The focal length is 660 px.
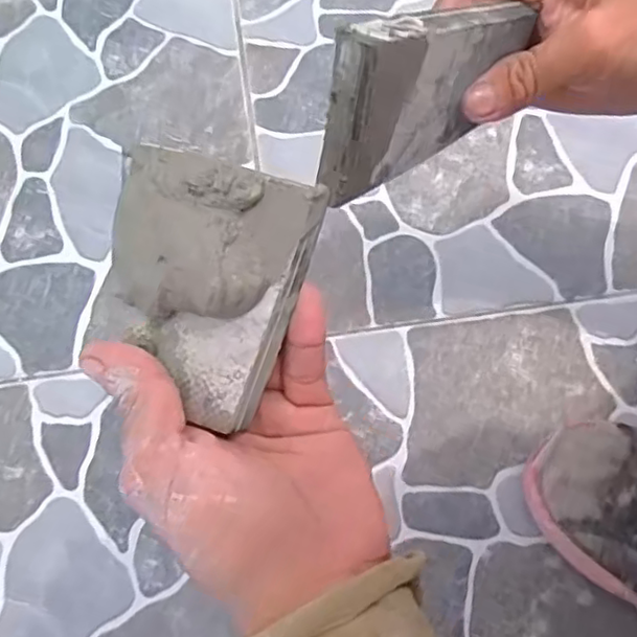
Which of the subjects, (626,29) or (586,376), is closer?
(626,29)

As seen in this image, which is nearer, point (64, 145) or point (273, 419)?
point (273, 419)

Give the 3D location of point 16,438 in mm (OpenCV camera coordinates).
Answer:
(-214, 85, 467)

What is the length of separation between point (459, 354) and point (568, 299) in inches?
3.71

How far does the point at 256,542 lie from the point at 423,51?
0.194m

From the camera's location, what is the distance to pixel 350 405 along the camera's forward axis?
0.471 metres

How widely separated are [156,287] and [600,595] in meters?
0.372

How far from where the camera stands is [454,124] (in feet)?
1.063

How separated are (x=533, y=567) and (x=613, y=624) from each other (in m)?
0.061

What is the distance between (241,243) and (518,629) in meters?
0.346

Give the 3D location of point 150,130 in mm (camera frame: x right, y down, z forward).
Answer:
(-137, -153, 534)

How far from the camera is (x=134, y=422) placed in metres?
0.234

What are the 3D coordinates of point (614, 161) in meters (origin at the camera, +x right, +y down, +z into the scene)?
(0.237, -0.126, 0.528)

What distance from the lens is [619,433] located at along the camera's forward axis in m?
0.434

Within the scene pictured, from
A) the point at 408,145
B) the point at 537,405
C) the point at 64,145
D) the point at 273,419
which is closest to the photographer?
the point at 273,419

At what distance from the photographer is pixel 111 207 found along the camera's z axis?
1.693 feet

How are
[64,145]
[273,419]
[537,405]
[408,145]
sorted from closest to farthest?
[273,419] < [408,145] < [537,405] < [64,145]

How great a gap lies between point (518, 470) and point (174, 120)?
378mm

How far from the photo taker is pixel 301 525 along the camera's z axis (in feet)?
0.743

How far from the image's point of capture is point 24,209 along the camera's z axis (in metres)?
0.514

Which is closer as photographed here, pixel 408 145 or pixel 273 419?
pixel 273 419

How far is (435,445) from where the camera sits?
1.518 ft

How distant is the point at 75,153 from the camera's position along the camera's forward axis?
1.728ft
